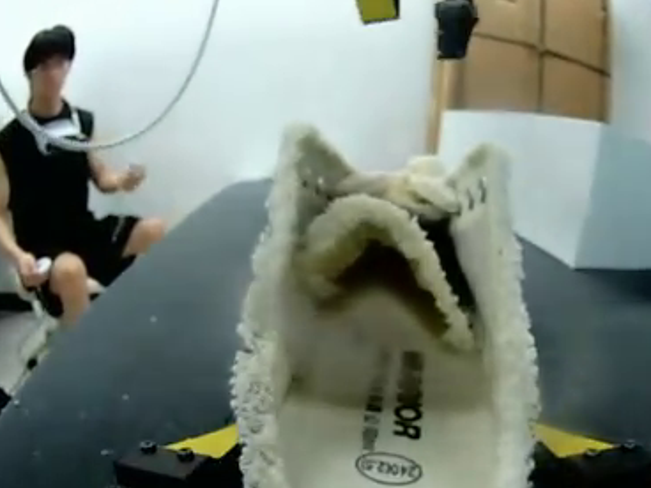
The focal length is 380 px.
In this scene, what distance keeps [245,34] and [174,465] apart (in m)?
1.59

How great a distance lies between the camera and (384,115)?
1.44 m

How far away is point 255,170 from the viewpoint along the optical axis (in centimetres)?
152.2

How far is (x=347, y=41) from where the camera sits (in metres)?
1.35

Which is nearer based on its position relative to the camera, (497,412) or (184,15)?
(497,412)

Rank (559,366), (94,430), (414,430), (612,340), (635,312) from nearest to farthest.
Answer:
(414,430)
(94,430)
(559,366)
(612,340)
(635,312)

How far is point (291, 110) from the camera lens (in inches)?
56.71

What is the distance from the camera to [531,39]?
3.890 ft

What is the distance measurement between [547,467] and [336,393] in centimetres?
6.5

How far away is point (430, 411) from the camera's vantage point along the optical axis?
10.1 centimetres

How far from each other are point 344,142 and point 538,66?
860 millimetres

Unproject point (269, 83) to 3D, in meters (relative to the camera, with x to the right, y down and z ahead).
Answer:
(-0.241, -0.643, 1.405)

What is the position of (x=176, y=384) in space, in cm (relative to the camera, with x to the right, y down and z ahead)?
(-6.9, 6.0, 15.1)

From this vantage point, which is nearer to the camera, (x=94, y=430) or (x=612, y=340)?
(x=94, y=430)

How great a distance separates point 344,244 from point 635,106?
1.70 metres

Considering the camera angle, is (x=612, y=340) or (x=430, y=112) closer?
(x=612, y=340)

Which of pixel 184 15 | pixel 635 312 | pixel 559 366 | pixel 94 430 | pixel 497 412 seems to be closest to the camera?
pixel 497 412

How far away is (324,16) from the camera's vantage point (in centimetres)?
131.5

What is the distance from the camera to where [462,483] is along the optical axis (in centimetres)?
7.2

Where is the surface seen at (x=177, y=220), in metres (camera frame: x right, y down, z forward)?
(-0.662, -0.120, 1.586)

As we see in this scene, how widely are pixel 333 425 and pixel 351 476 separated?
19 millimetres

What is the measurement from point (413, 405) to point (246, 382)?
0.05 m

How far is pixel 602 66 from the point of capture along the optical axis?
46.81 inches
